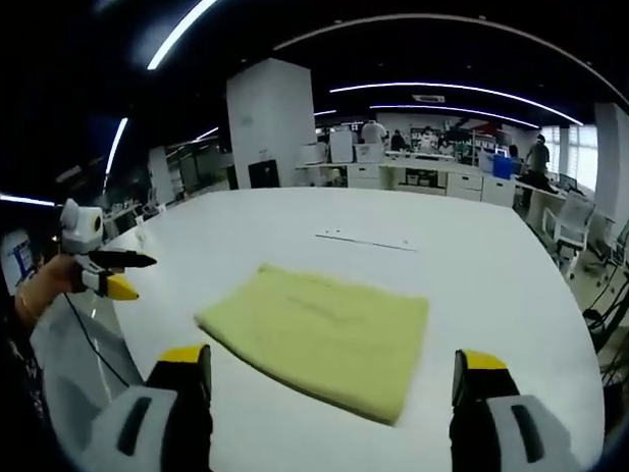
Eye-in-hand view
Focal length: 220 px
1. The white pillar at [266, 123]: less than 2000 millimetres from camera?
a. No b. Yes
a
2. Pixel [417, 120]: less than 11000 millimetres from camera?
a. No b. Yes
b
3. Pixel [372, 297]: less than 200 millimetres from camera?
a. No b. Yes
a
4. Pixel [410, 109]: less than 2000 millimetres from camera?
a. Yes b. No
b
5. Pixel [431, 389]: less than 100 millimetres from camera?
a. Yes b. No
b
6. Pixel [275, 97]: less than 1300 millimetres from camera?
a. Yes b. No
b
